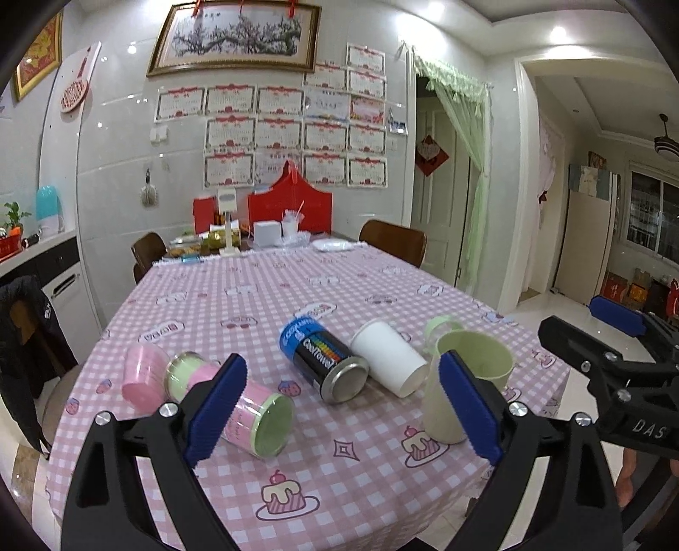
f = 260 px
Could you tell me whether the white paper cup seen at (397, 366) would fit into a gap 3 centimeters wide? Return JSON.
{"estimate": false}
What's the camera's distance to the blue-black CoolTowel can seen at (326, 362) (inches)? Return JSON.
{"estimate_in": 10.5}
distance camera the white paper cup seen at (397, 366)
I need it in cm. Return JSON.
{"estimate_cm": 28.2}
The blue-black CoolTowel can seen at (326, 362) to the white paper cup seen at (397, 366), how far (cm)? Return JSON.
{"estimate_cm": 8.1}
